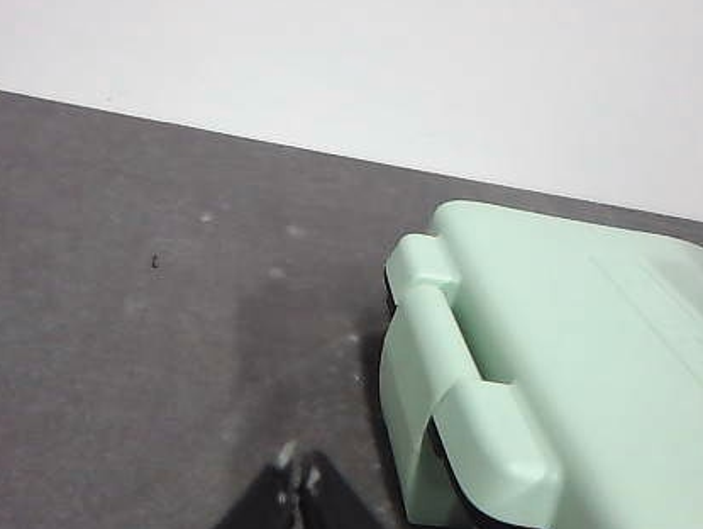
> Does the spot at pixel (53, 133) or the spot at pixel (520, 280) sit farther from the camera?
the spot at pixel (53, 133)
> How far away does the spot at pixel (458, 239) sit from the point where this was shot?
I'd say 376mm.
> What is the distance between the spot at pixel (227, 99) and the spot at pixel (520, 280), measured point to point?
Straight line: 433mm.
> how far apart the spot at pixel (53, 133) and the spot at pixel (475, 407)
Just about 472mm.
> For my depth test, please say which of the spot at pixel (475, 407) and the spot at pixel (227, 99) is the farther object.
The spot at pixel (227, 99) lies farther out.
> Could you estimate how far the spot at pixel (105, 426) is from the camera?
It's about 320mm away.
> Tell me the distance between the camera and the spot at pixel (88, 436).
The spot at pixel (88, 436) sits about 311mm away.
